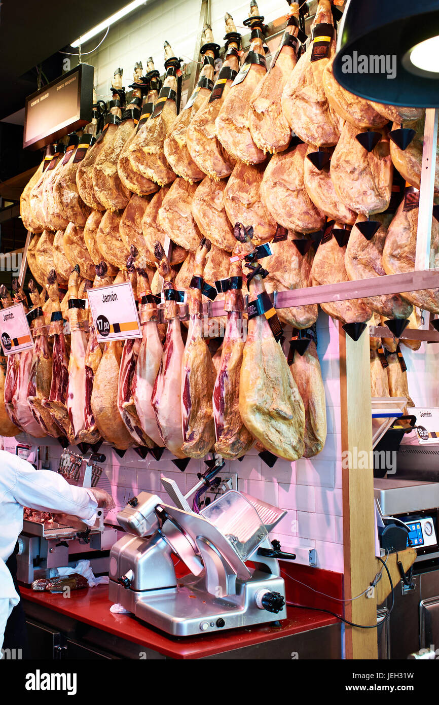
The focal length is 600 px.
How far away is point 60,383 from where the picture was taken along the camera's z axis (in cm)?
472

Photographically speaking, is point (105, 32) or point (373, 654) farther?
point (105, 32)

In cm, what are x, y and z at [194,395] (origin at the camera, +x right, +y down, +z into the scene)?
(-14, 25, 350)

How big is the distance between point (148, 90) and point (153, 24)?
777mm

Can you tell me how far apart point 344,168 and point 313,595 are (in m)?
2.28

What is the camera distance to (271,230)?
3.48 meters

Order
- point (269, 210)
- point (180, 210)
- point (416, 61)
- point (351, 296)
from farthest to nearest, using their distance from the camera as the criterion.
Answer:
point (180, 210), point (269, 210), point (351, 296), point (416, 61)

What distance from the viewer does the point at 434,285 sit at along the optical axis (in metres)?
2.44

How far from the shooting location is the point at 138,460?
477cm

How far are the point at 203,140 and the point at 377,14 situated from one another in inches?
97.2

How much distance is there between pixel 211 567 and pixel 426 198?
6.59 ft

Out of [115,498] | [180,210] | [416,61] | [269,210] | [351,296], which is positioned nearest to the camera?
[416,61]

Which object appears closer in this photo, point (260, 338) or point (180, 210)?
point (260, 338)

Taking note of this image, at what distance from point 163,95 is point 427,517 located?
11.3ft

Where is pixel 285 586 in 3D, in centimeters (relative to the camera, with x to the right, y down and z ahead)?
(38, 135, 348)

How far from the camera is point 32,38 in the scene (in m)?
4.47

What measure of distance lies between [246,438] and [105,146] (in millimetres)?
2691

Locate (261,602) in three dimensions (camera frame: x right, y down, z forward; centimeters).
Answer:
(20, 121, 291)

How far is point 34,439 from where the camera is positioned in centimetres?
593

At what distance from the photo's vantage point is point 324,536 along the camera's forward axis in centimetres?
335

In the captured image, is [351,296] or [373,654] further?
[373,654]

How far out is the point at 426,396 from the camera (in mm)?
5980

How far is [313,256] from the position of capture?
3375 millimetres
